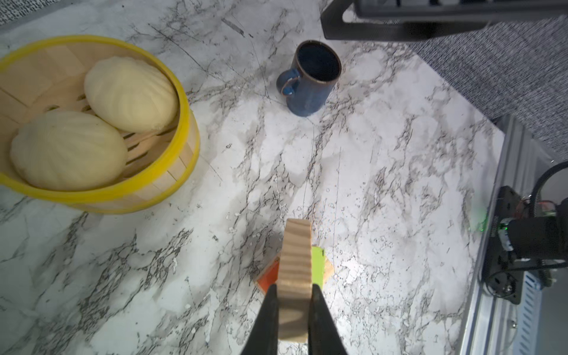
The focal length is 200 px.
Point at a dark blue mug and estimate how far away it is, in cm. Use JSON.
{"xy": [306, 83], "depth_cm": 25.1}
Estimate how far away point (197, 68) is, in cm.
29.5
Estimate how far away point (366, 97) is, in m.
0.37
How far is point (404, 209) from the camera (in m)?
0.33
